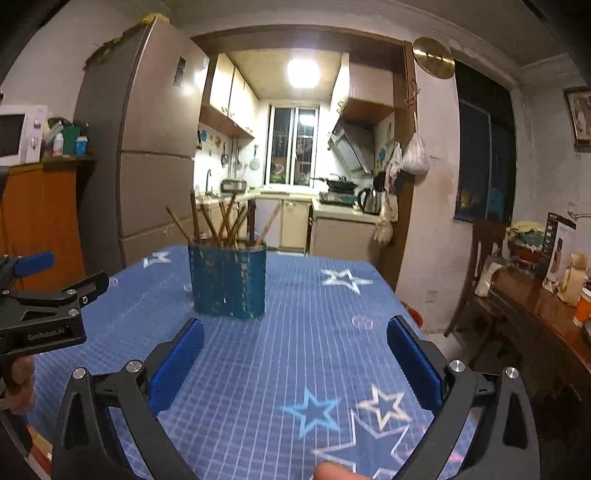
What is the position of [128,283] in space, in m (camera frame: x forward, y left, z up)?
(0.486, 0.443, -0.085)

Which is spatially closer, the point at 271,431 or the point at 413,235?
the point at 271,431

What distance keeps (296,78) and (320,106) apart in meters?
0.928

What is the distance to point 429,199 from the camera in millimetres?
1248

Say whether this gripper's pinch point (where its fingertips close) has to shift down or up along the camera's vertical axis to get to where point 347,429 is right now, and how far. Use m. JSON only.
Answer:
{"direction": "down", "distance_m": 0.168}

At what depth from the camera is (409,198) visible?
1.273 metres

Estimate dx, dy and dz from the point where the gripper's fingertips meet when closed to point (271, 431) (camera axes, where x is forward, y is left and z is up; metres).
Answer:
(0.066, 0.027, -0.164)

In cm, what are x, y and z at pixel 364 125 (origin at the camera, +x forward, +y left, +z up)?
(196.3, -70.3, 127.2)

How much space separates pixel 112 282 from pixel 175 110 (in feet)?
2.947

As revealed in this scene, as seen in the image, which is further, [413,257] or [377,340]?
[413,257]

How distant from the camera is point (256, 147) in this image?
3.259 m

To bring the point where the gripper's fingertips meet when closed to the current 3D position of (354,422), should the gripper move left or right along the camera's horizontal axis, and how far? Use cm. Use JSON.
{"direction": "right", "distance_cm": 7.0}

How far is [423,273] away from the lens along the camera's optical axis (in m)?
1.392

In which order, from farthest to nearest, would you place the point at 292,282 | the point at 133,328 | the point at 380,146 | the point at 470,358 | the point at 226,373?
1. the point at 380,146
2. the point at 470,358
3. the point at 292,282
4. the point at 133,328
5. the point at 226,373

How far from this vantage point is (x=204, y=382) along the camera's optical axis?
0.253 metres

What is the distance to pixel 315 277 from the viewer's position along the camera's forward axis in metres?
0.631

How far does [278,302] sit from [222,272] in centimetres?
15.9

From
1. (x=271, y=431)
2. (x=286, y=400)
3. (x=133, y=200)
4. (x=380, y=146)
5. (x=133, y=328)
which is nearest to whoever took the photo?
(x=271, y=431)

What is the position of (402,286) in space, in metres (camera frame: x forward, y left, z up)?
(1.424, -0.738, -0.240)

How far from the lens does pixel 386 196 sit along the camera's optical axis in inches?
54.82

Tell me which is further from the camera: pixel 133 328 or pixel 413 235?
pixel 413 235

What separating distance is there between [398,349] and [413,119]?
1512 millimetres

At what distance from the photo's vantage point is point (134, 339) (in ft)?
0.982

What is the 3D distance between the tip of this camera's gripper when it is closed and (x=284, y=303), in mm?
366

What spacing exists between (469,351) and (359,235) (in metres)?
1.284

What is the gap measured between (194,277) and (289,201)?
9.029 feet

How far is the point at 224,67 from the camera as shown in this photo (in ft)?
5.256
